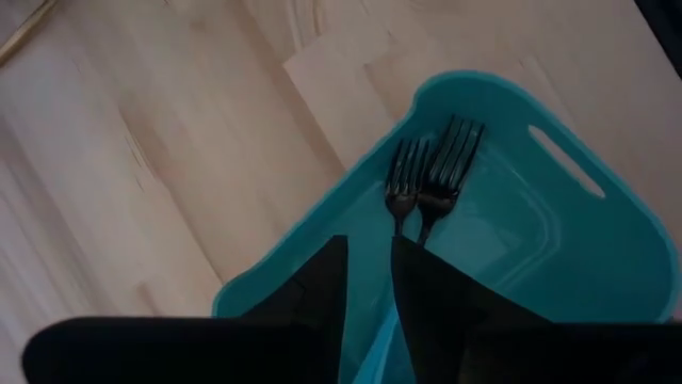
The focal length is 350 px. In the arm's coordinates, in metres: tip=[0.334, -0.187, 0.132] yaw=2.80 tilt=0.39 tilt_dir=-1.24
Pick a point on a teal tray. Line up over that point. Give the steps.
Teal tray: pixel (554, 245)
Going straight down, the gripper lands at: (406, 215)
Error right in the image ≈ 0.092 m
Error up in the image ≈ -0.019 m
Image right, in the arm's axes = (cos(yaw), sin(yaw)) = (cos(2.80), sin(2.80)) = (-0.942, 0.335)
Image up, in the arm's axes = (-sin(yaw), cos(yaw)) = (-0.335, -0.942)
Move = error right * image right + error up * image up = 0.092 * (-0.942, 0.335) + (-0.019) * (-0.335, -0.942) = (-0.080, 0.049) m
Target = tip + move = (0.334, -0.187) + (-0.080, 0.049) = (0.254, -0.138) m
Length of the move = sqrt((-0.080)^2 + 0.049^2) = 0.094 m
Lined up before moving (within 0.02 m)? 0.094 >= 0.02, so no
